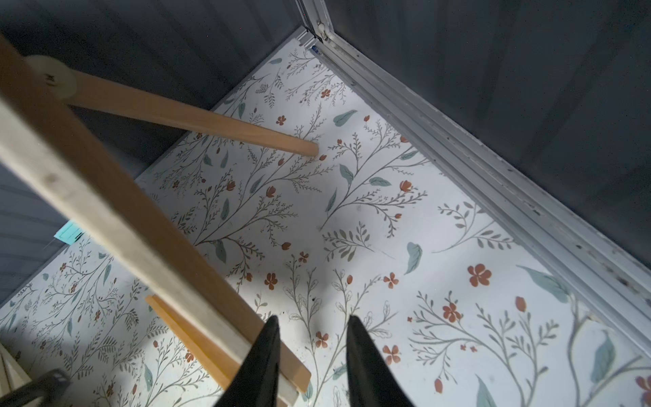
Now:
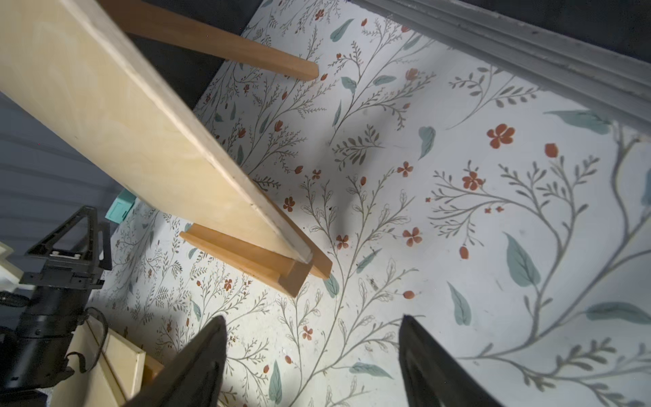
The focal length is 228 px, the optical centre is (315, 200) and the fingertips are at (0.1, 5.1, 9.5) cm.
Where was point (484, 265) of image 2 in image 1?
[455, 404]
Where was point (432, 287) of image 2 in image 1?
out of view
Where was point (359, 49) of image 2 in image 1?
[359, 143]
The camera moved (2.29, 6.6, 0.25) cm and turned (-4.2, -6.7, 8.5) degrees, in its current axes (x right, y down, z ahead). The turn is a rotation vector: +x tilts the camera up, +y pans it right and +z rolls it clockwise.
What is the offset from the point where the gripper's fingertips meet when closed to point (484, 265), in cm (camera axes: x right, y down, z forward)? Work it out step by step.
In image 1: (455, 404)
Lens distortion: small, but non-square pixels can throw off triangulation
Estimated depth ≈ 15.6 cm
Right of the camera ≈ 11.6 cm
Down from the camera ≈ 4.2 cm
Offset = (right, down, depth) - fingertips = (11.6, 4.2, 15.6) - (0.1, 5.1, 9.5) = (11.5, -0.9, 6.1) cm
Would the fingertips close on that exact spot? no
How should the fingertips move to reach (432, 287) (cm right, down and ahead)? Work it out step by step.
In image 1: out of view, so can't triangulate
Estimated depth ≈ 17.0 cm
Right of the camera ≈ 8.7 cm
Down from the camera ≈ 6.1 cm
Offset = (right, down, depth) - fingertips = (8.7, 6.1, 17.0) - (0.1, 5.1, 9.5) = (8.6, 1.0, 7.5) cm
Would the fingertips close on that exact spot? no
